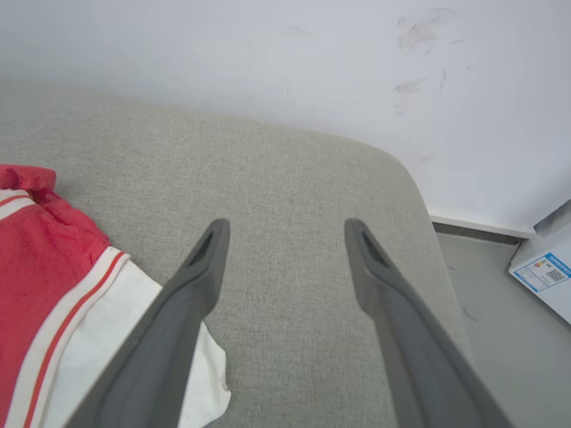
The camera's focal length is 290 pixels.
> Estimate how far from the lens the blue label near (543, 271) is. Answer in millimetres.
704
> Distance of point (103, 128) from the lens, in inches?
12.6
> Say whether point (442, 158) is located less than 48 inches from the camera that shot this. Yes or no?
Yes.
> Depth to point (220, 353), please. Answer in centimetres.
20.9
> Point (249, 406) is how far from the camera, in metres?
0.195
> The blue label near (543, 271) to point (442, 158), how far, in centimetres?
40.7
